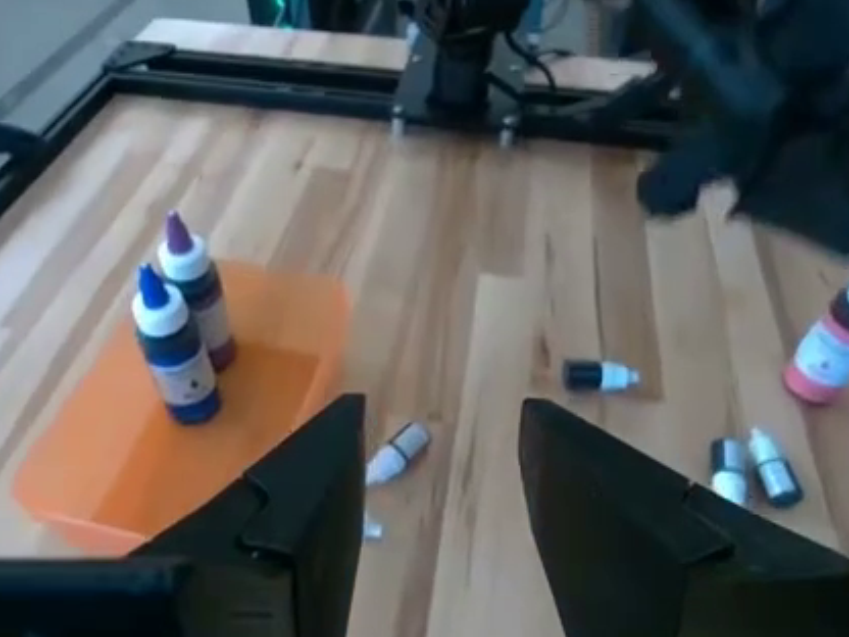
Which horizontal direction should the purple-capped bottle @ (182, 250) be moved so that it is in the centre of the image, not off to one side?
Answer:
right
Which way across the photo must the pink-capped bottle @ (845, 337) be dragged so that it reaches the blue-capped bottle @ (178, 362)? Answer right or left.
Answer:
left
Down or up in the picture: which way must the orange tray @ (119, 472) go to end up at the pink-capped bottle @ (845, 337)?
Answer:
up
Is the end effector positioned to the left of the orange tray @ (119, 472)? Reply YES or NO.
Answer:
NO
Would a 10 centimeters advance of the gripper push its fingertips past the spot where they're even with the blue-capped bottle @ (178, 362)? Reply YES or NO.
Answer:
NO
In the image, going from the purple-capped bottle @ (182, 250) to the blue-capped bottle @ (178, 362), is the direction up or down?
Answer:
down
